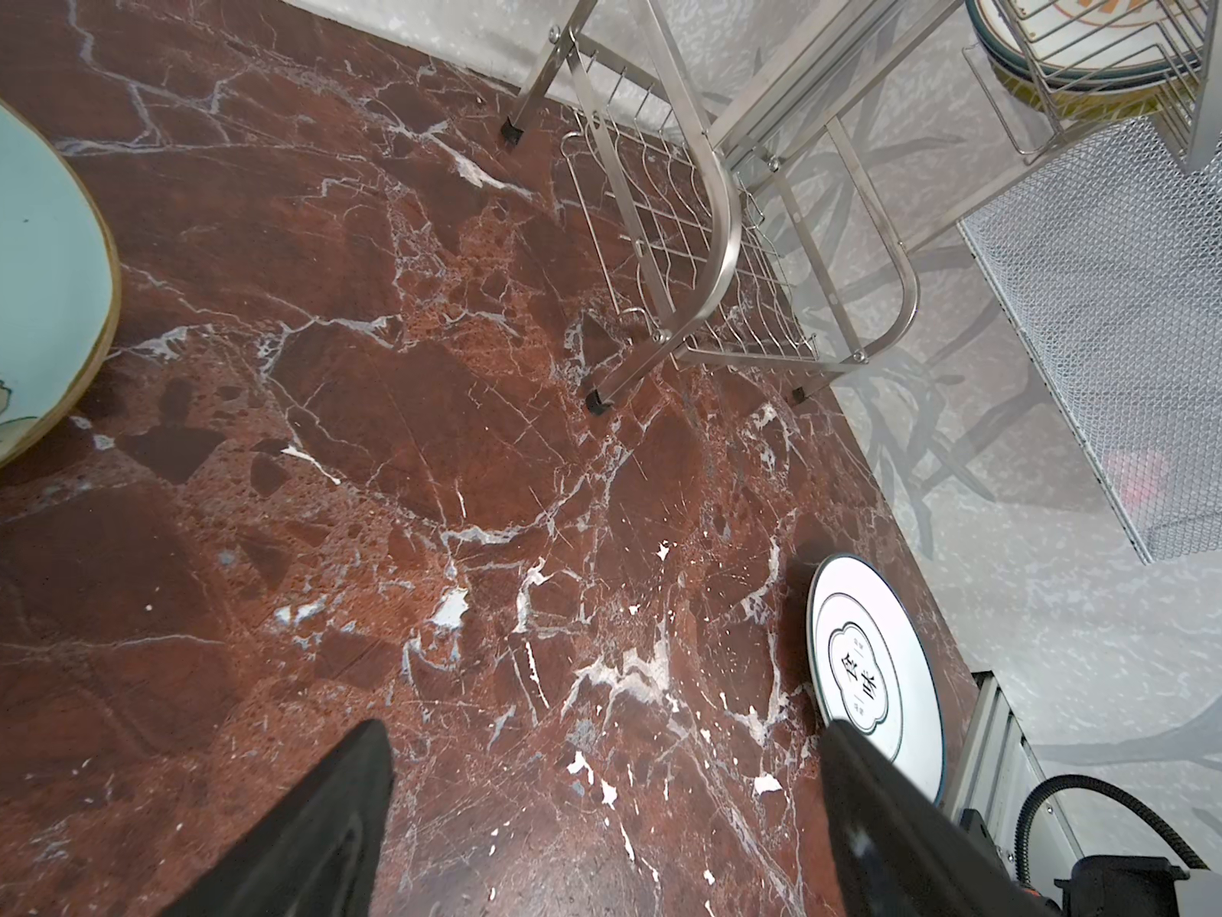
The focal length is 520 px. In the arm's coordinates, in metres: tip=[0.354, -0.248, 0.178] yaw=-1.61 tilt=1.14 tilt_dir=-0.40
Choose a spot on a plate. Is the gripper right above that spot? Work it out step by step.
Plate: pixel (36, 336)
Going straight down, the gripper lands at: (355, 779)
Error right in the image ≈ -0.143 m
Error up in the image ≈ 0.125 m
Image right, in the arm's axes = (cos(yaw), sin(yaw)) = (cos(-1.61), sin(-1.61)) = (-0.039, -0.999)
Image up, in the arm's axes = (-sin(yaw), cos(yaw)) = (0.999, -0.039)
Move = error right · image right + error up · image up = -0.143 · (-0.039, -0.999) + 0.125 · (0.999, -0.039) = (0.130, 0.138) m
New position = tip + move = (0.354, -0.248) + (0.130, 0.138) = (0.484, -0.110) m
Length of the move = √(0.130² + 0.138²) = 0.190 m
Lined up (within 0.02 m)? 0.190 ≥ 0.02, so no
